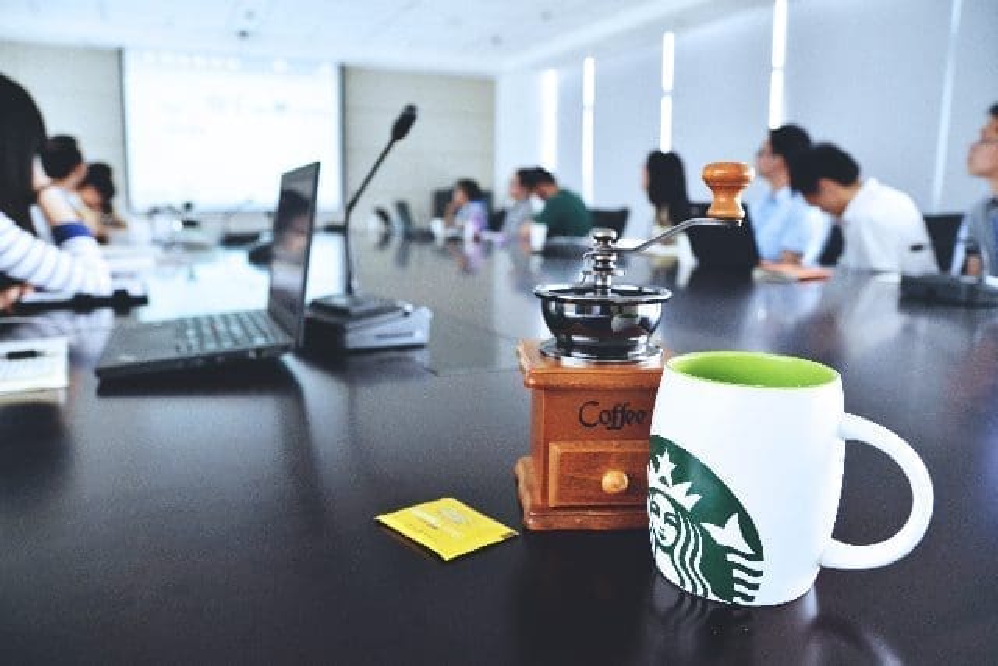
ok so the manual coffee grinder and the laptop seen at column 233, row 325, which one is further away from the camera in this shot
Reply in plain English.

Looks like the laptop.

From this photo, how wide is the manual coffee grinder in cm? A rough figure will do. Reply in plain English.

8 centimetres wide.

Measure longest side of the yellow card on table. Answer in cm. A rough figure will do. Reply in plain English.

That's around 8 centimetres.

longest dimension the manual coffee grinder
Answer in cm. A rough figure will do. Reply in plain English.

It's 22 centimetres long.

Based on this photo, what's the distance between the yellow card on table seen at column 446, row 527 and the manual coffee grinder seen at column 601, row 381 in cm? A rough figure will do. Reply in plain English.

I'd say 12 centimetres.

